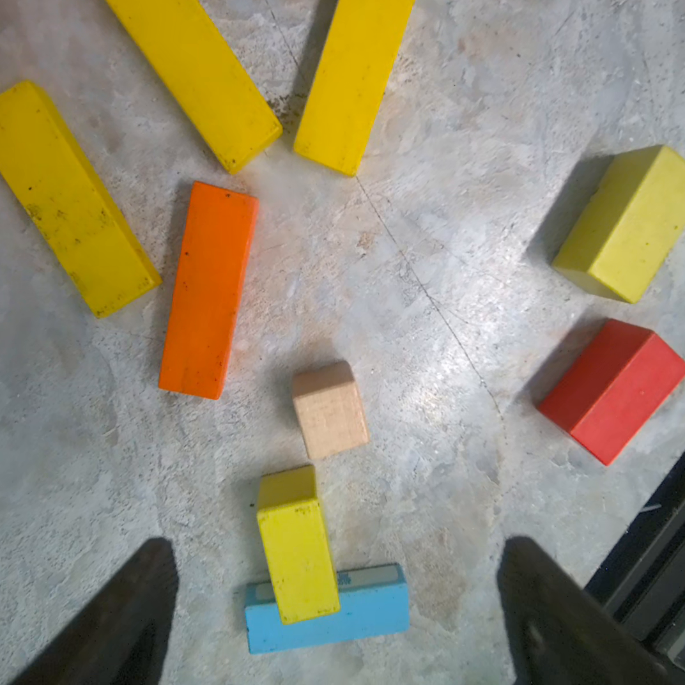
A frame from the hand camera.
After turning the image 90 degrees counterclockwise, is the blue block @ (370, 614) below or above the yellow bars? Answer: above
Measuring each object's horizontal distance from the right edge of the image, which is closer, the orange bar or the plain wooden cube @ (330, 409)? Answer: the plain wooden cube
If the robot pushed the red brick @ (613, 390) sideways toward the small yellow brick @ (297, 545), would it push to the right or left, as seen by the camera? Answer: left
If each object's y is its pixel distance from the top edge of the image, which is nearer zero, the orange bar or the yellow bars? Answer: the yellow bars
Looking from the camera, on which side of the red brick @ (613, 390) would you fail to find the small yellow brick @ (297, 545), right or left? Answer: right
